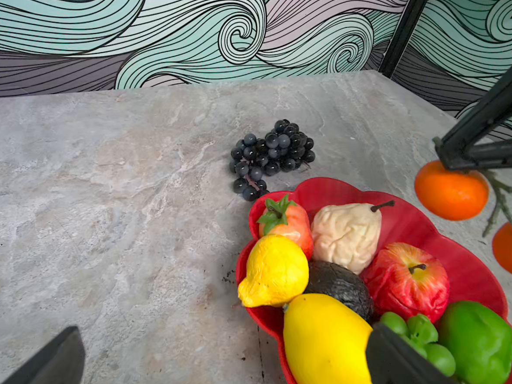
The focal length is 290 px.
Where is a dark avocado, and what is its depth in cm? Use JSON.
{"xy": [333, 282], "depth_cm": 25.9}
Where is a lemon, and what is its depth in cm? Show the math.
Position in the image: (276, 280)
Edge pixels: (246, 265), (306, 285)
Size in pixels = √((306 - 246)² + (285 - 265)²) = 63 px
Physical size ≈ 4.9 cm
Depth = focal length · physical size / size in pixels = 290 · 4.9 / 63 = 22.6 cm
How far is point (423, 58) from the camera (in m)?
0.773
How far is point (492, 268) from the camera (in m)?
0.361
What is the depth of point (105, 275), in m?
0.296
